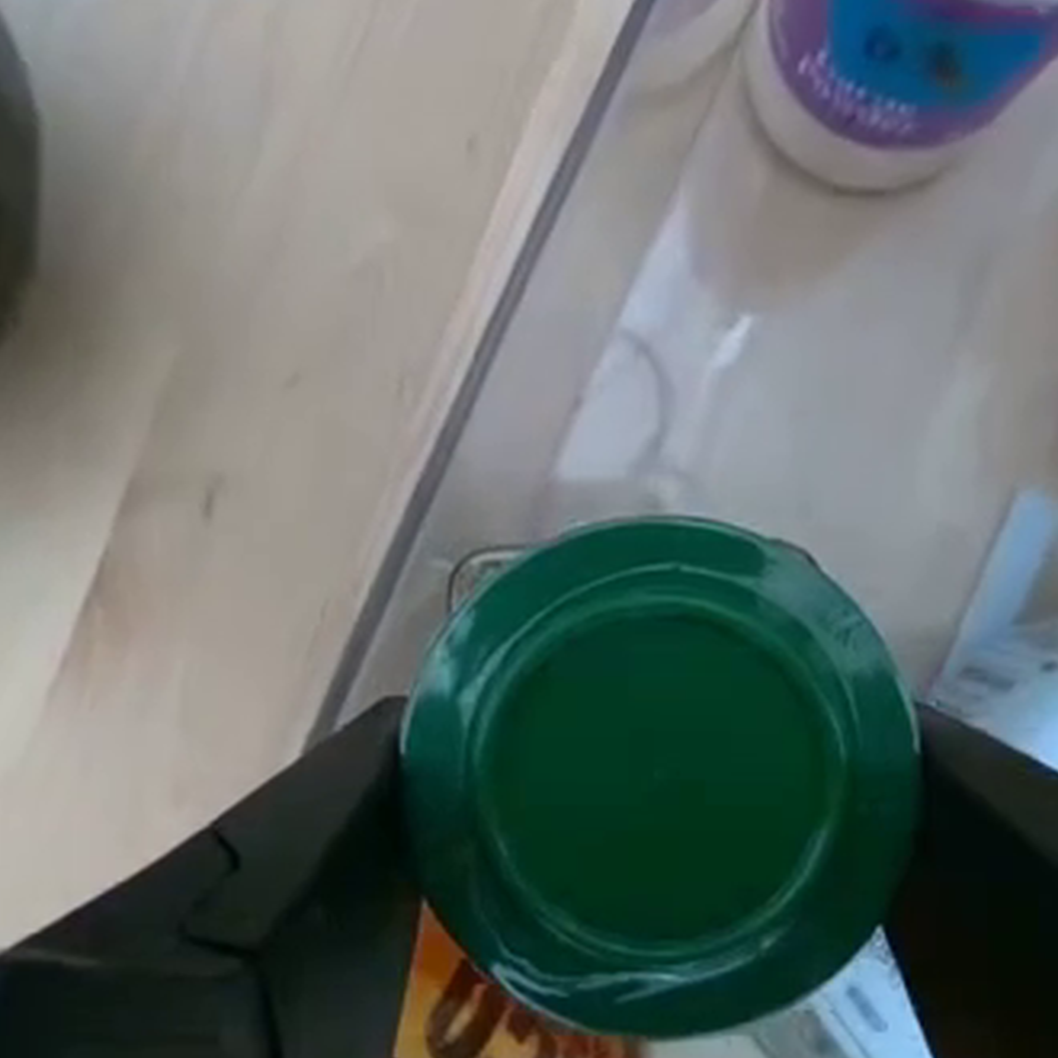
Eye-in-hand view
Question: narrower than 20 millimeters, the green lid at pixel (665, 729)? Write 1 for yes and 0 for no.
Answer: 0

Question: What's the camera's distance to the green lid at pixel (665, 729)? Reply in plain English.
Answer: The distance from the camera to the green lid at pixel (665, 729) is 8.4 centimeters.

